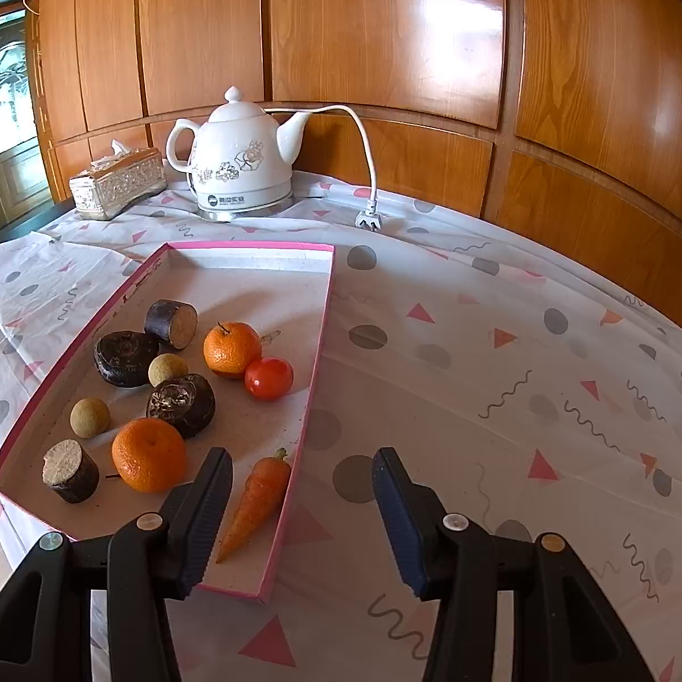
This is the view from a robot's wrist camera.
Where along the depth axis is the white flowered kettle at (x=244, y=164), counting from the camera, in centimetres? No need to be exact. ~39 cm
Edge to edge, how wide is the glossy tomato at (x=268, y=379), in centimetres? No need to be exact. ~3 cm
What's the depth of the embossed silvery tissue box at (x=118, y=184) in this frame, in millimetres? ~500 mm
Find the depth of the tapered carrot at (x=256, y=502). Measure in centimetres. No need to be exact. ~16 cm
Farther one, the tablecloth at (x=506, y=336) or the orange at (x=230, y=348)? The tablecloth
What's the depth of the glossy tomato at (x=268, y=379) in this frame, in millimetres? ~208 mm
